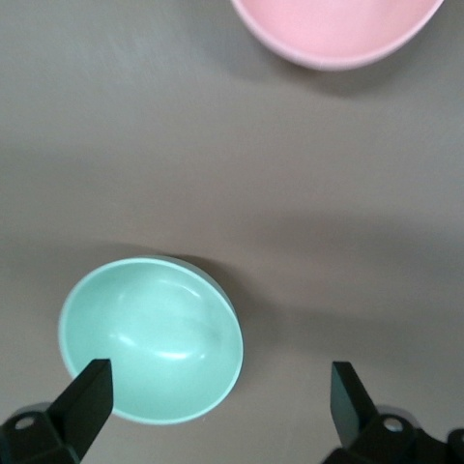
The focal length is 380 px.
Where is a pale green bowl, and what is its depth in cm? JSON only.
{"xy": [149, 313], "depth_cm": 31.5}
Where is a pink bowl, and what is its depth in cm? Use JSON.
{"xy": [319, 34], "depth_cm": 25.1}
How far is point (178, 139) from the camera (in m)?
0.287
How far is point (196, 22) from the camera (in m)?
0.265
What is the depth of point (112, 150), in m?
0.291
